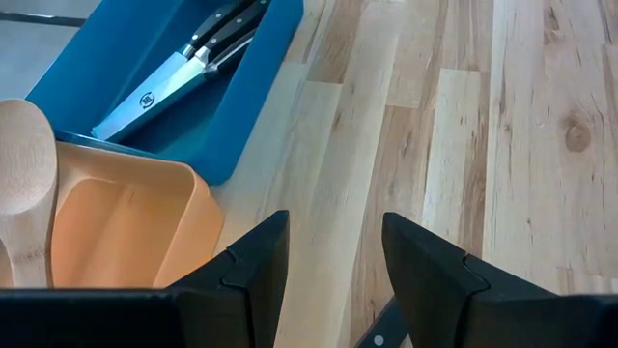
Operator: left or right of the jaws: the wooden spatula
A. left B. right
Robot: A
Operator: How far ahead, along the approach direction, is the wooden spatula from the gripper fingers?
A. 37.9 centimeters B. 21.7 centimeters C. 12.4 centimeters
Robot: C
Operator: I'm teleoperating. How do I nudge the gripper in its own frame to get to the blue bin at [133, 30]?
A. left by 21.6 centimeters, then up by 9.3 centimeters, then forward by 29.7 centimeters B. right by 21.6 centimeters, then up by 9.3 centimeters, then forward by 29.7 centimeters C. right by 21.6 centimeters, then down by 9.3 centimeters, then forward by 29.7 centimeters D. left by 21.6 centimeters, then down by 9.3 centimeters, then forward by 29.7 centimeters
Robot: A
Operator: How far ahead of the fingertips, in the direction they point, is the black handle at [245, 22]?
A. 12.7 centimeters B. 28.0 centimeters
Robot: B
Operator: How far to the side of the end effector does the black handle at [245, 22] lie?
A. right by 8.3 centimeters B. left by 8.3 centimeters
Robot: B
